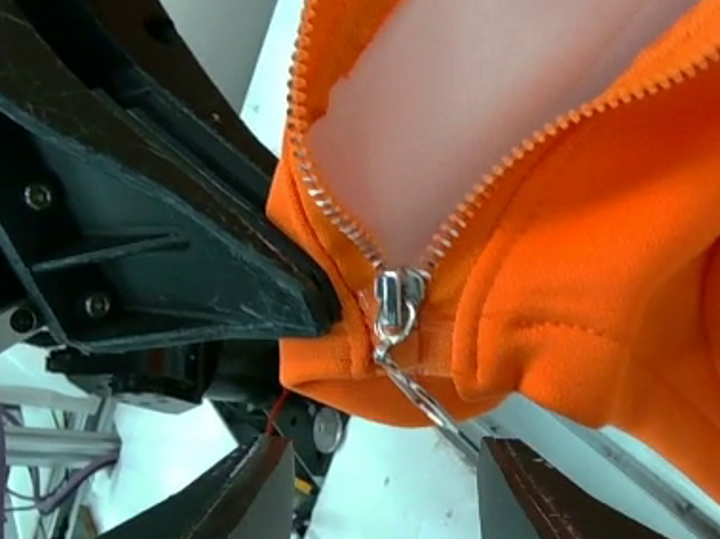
Q1. How far should you strafe to line up with the zipper seen at (x=399, y=289)? In mm, please. Number only. Use signs: + is right.
A1. +3

Q2. How far does the TCP still need to travel forward to reach the level of the jacket? In mm, please. Number only.
A2. 21

Q3. Give the depth of the zipper seen at (x=399, y=289) relative to the camera. In mm, please. Number only.
A3. 140

